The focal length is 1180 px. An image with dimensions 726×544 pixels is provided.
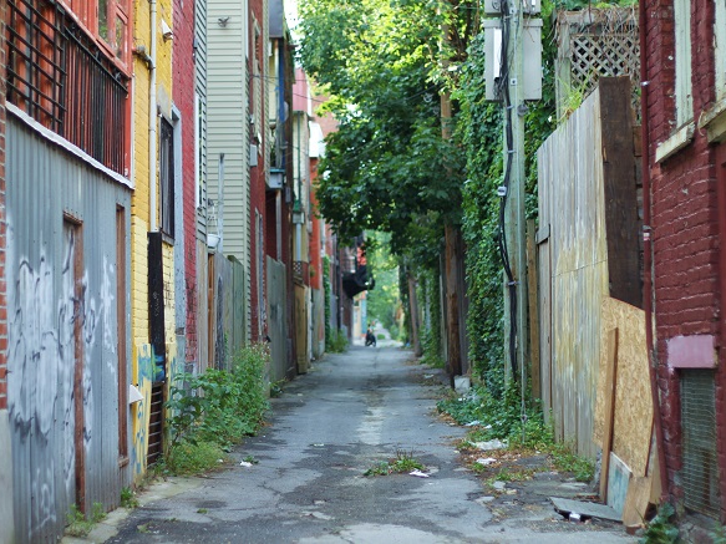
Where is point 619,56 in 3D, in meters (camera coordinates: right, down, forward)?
(2.91, -2.45, 13.38)

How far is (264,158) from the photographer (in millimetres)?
25999

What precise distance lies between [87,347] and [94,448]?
2.55ft

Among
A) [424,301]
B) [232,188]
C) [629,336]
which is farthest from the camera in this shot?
[424,301]

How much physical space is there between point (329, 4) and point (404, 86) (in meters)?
6.28

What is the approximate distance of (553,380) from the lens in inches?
526

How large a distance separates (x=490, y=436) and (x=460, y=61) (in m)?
12.1

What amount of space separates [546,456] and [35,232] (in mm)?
6955

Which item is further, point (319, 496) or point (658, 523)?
point (319, 496)

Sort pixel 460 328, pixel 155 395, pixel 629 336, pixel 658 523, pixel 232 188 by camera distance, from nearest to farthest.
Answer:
pixel 658 523, pixel 629 336, pixel 155 395, pixel 232 188, pixel 460 328

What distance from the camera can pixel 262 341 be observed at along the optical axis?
22890mm

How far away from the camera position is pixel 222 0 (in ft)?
71.4

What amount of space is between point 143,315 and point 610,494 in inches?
183

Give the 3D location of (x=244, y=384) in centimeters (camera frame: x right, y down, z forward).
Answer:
(-172, 163, 1714)

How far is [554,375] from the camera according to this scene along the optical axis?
1327 cm

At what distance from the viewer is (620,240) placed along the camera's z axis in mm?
10189

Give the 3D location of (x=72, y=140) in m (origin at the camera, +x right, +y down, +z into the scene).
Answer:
(-2.14, -0.97, 8.67)

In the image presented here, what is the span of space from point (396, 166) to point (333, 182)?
113 inches

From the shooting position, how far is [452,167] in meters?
24.4

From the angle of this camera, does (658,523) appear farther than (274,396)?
No

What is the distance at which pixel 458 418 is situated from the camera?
1728 cm

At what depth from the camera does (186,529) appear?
28.1ft

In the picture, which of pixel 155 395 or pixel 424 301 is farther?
pixel 424 301
